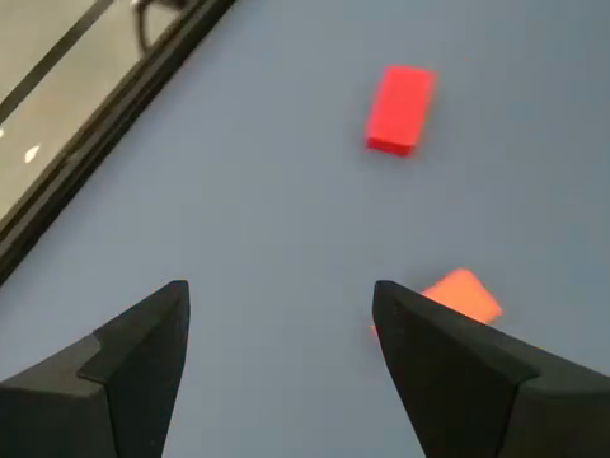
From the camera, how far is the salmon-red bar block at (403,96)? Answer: 27.2 centimeters
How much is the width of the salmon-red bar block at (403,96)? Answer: 3.3 centimeters
